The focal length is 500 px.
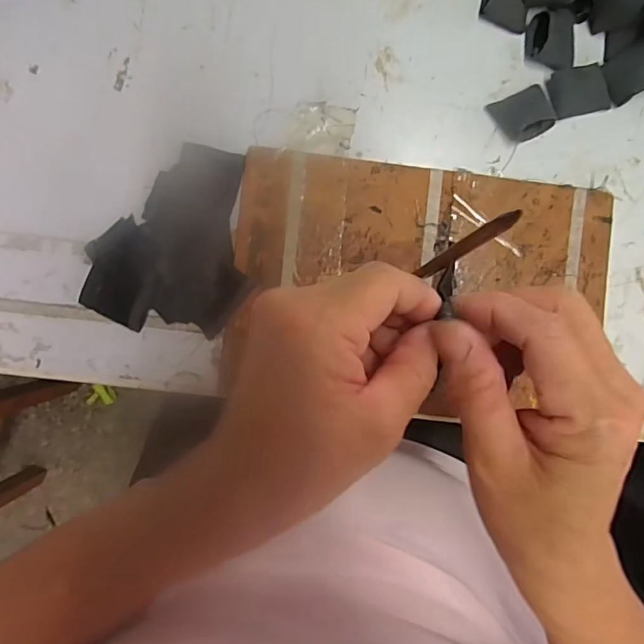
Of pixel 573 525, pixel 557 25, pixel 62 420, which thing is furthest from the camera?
pixel 62 420

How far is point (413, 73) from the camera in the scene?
1.184 ft

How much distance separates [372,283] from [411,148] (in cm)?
23.4

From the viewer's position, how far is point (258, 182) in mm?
355

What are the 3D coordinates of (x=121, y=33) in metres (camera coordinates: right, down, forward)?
(-0.149, -0.216, 0.362)

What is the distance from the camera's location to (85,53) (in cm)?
36.4

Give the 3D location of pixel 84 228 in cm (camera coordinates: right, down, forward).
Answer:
(-17.1, -6.9, 36.5)

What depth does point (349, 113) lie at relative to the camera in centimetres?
36.1

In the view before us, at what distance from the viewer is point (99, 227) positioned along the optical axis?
1.193ft

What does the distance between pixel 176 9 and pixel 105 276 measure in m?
0.21

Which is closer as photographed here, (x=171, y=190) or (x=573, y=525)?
(x=573, y=525)

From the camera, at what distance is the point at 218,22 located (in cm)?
36.2

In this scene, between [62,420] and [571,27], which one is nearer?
[571,27]

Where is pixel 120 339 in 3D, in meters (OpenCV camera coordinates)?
(-0.143, 0.011, 0.368)

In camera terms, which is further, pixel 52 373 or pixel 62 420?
pixel 62 420

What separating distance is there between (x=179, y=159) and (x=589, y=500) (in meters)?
0.33

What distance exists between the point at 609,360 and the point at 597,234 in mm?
219

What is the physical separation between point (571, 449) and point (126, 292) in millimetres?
296

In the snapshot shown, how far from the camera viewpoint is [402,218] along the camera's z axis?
1.157 feet

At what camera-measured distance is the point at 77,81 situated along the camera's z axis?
364 millimetres

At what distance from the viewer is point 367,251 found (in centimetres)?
35.4

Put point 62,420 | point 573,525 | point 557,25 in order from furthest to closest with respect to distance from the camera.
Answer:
1. point 62,420
2. point 557,25
3. point 573,525
